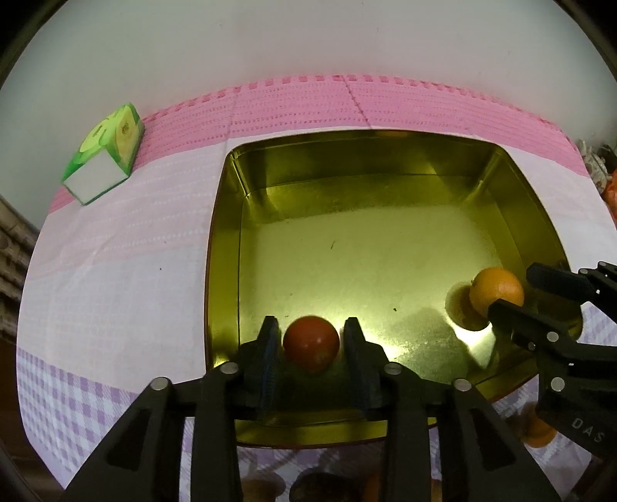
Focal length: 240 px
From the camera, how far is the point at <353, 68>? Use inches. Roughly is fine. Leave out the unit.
11
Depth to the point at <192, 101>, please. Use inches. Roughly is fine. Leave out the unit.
11
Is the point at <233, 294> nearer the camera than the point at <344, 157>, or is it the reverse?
point at <233, 294>
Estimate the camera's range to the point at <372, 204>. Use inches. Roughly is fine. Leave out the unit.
7
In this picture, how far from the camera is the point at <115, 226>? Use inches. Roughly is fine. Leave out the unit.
7
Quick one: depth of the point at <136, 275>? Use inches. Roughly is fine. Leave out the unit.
6
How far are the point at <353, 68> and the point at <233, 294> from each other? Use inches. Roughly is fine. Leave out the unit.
15
